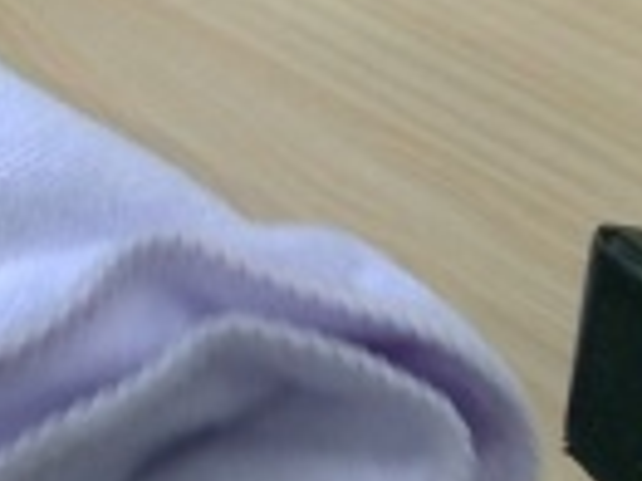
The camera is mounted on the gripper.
Is the cloth seen at column 159, row 449 less than 2 inches away from where the picture was taken? Write 1 for yes and 0 for no.
Answer: 0
What is the distance between the camera and the surface at column 139, row 17 (inches)?
Answer: Somewhere near 8.6 inches.
